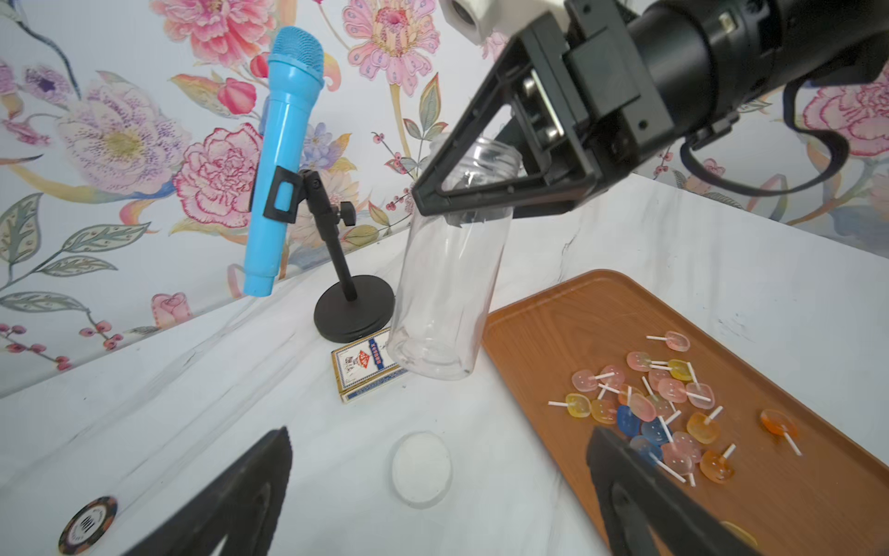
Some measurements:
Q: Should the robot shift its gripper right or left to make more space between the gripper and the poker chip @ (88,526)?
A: right
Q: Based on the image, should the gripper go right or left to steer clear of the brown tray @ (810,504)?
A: left
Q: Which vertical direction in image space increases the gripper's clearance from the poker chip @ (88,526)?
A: up
